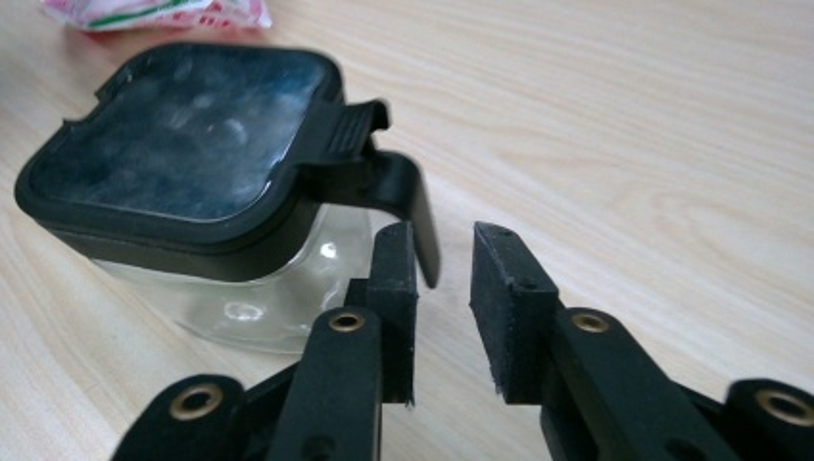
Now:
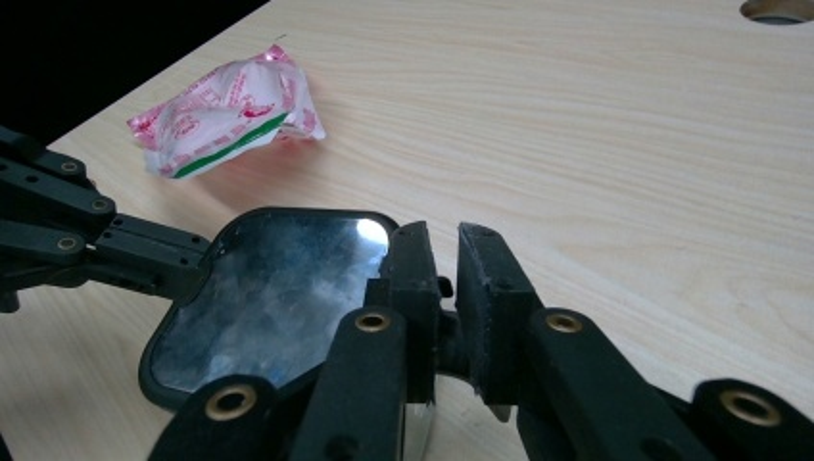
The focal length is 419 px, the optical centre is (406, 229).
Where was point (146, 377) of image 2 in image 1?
[25, 191]
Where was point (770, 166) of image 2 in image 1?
[704, 101]
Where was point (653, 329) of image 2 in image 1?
[580, 233]
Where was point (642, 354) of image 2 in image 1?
[567, 253]
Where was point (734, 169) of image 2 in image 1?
[673, 101]
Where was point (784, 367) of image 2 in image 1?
[688, 270]
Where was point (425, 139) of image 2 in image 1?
[379, 43]
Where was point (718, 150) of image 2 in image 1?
[662, 83]
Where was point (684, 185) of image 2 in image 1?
[626, 110]
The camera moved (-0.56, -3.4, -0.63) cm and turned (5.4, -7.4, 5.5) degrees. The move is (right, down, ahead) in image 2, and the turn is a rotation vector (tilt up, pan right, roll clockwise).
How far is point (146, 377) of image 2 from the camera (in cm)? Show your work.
Same point in image 1: (25, 191)
Lens distortion: small
Corrected for the turn = (25, 191) rotated by (-5.4, 7.4, -5.5) degrees = (114, 263)
Disparity in y = 263 − 377 = -114 px
Pixels from centre = 263 − 229 = 34 px
Depth = (focal length × move down − pixels from centre × move ahead) / disparity = (419 × (-3.4) − 34 × (-0.63)) / (-114) = (-1424.6 − (-21.42)) / (-114) = -1403.18 / (-114) = 12.3 cm
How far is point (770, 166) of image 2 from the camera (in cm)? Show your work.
Same point in image 1: (704, 101)
Lens distortion: small
Corrected for the turn = (704, 101) rotated by (-5.4, 7.4, -5.5) degrees = (770, 99)
Disparity in y = 99 − 166 = -67 px
Pixels from centre = 99 − 229 = -130 px
Depth = (focal length × move down − pixels from centre × move ahead) / disparity = (419 × (-3.4) − (-130) × (-0.63)) / (-67) = (-1424.6 − 81.9) / (-67) = -1506.5 / (-67) = 22.5 cm
